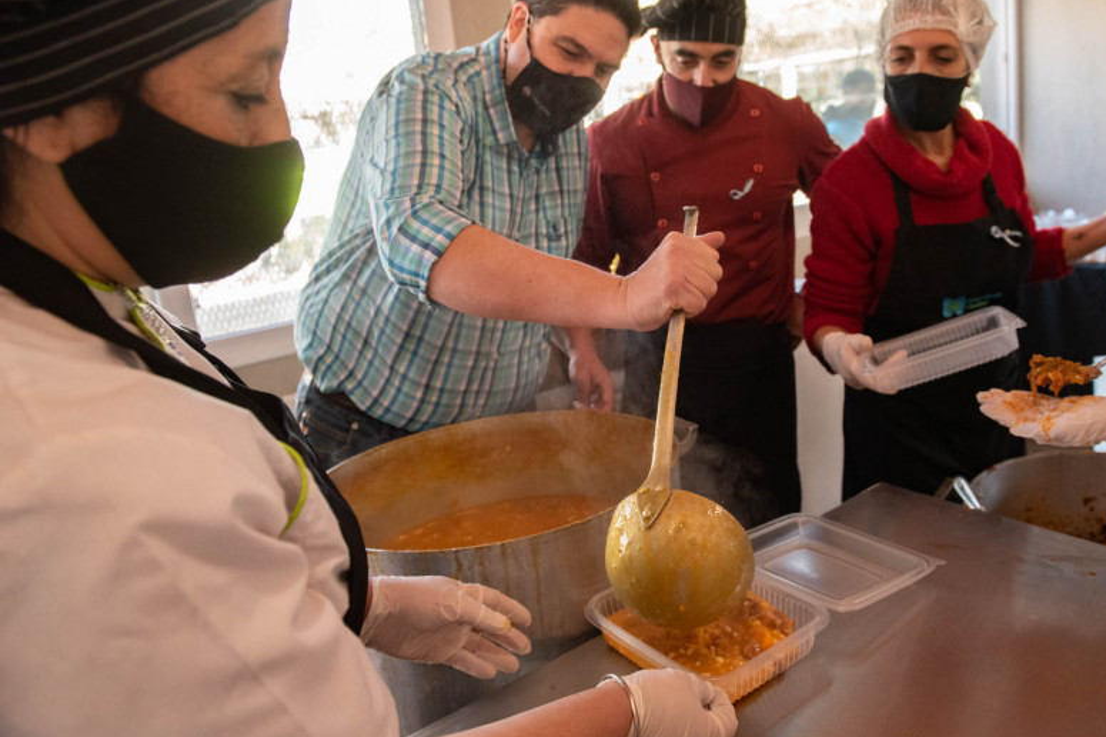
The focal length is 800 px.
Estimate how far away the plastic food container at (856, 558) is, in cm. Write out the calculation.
Edges: (751, 532), (904, 588)
True size ≈ 27.1 cm
Size in pixels = √((904 - 751)² + (588 - 532)²) = 163 px
Depth = focal length · true size / size in pixels = 800 · 27.1 / 163 = 133.0 cm
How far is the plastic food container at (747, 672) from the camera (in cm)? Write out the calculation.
Edges: (604, 589), (796, 663)
True size ≈ 28.1 cm
Size in pixels = √((796 - 604)² + (663 - 589)²) = 206 px
Depth = focal length · true size / size in pixels = 800 · 28.1 / 206 = 109.1 cm
